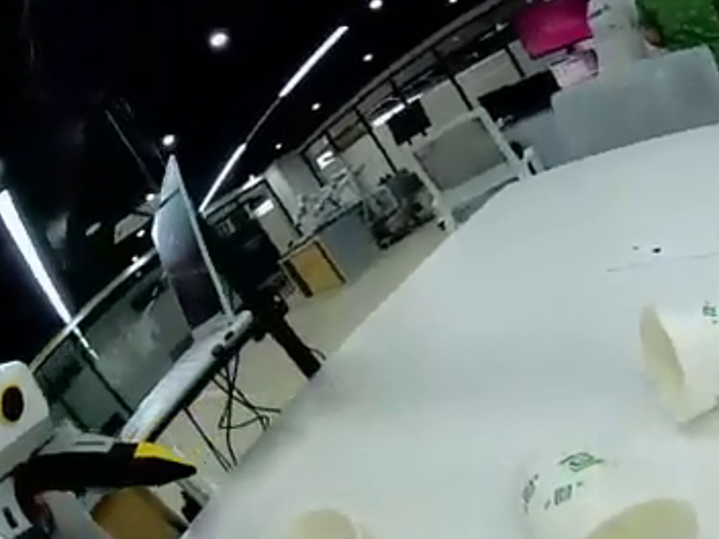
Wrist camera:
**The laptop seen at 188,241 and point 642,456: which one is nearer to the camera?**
Point 642,456.

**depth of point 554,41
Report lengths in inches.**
Roughly 90.0 inches.

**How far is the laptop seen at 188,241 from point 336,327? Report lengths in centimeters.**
Roughly 322.1 centimeters.

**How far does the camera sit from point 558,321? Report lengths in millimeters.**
Roughly 379 millimeters.

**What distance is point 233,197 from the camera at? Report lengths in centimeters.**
Roughly 576.2 centimeters.

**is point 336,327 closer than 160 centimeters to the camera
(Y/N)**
N.

